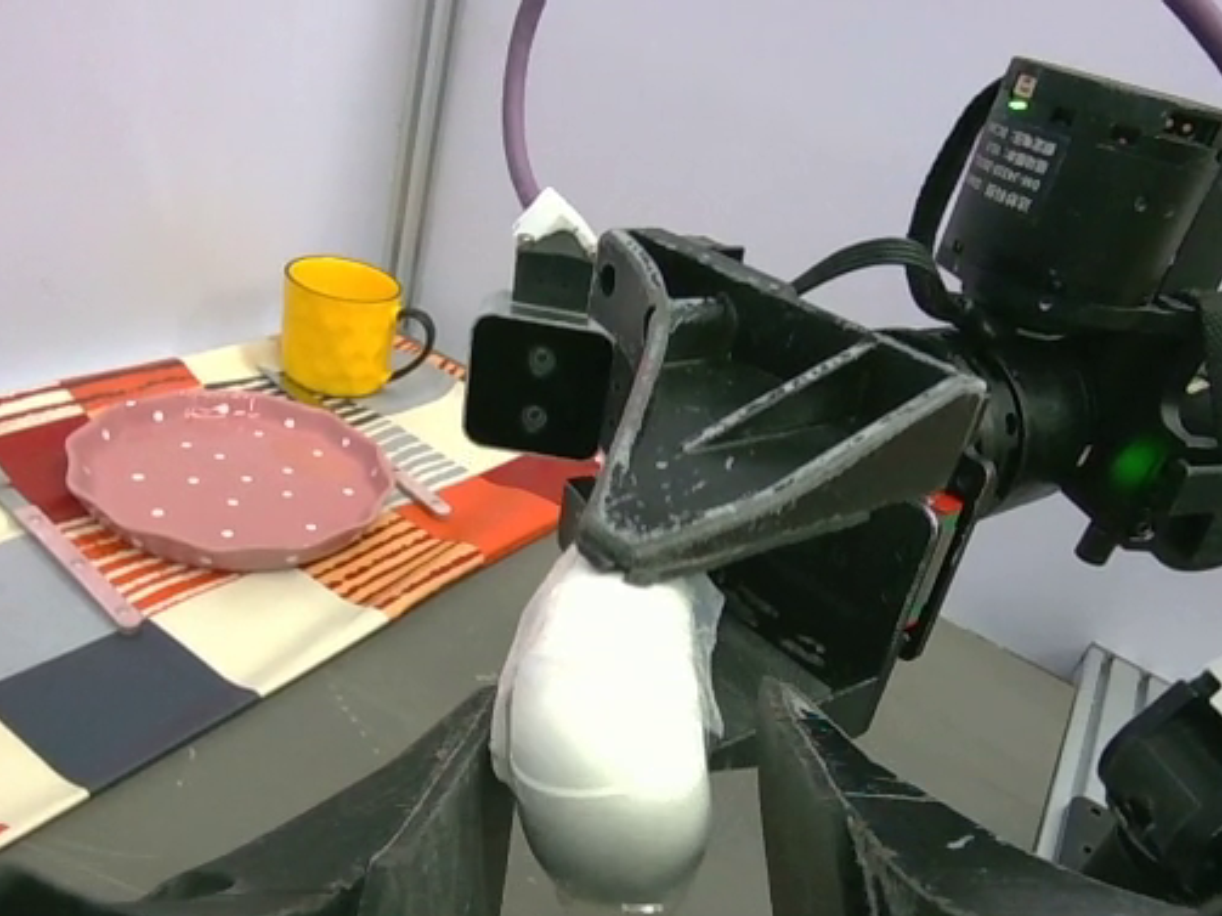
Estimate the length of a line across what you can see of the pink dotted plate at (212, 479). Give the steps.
Real span ≈ 19.3 cm
Edges: (69, 481), (394, 481)
Span in the image = 394 - 69 = 325 px
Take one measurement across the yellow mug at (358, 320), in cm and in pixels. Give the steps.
Real span ≈ 11.2 cm
Edges: (358, 261), (358, 394)
Span in the image = 394 - 261 = 133 px
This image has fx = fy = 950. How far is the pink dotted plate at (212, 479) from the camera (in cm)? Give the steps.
Distance = focal length × real span / span in the image = 950 × 19.3 / 325 = 56.4 cm
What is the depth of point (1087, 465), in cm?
27.2
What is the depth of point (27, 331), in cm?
66.1
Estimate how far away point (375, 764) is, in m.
0.47
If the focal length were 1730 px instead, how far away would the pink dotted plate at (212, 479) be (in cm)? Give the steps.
Distance = focal length × real span / span in the image = 1730 × 19.3 / 325 = 102.7 cm
